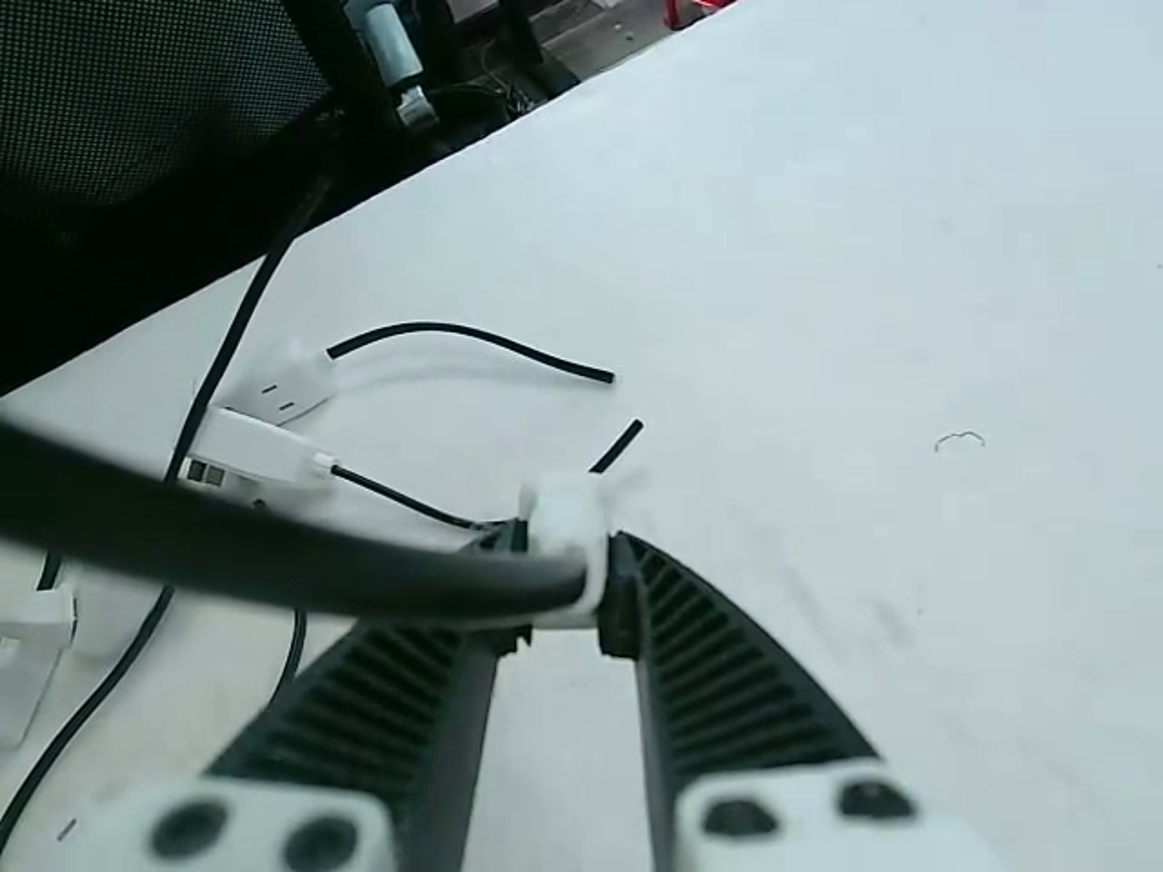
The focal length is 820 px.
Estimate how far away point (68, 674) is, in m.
0.307
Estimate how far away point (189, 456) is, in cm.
29.4
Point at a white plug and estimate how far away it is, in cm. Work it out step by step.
Position in the image: (288, 382)
Edges: (256, 365), (304, 413)
Apparent span = sqrt((304 - 256)^2 + (413 - 365)^2) = 68 px
Physical span ≈ 2.7 cm
Distance from the camera = focal length * physical span / apparent span = 820 * 2.7 / 68 = 32.6 cm
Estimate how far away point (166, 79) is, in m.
0.546
